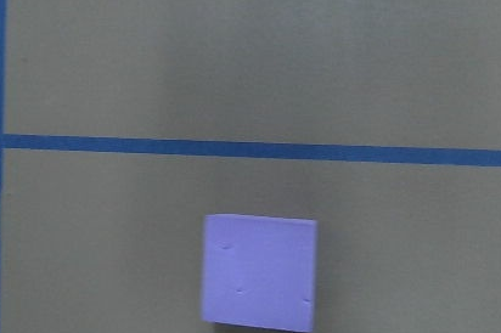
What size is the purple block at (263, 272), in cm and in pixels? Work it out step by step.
Actual span ≈ 6.2 cm
Edge pixels: (203, 270), (314, 275)
Apparent span = sqrt((314 - 203)^2 + (275 - 270)^2) = 111 px
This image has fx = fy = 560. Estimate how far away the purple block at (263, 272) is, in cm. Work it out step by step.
Depth = focal length * actual span / apparent span = 560 * 6.2 / 111 = 31.3 cm
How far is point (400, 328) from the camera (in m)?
0.35
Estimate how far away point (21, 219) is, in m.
0.41
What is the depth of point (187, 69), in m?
0.38
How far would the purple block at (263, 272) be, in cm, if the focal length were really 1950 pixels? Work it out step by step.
Depth = focal length * actual span / apparent span = 1950 * 6.2 / 111 = 108.9 cm
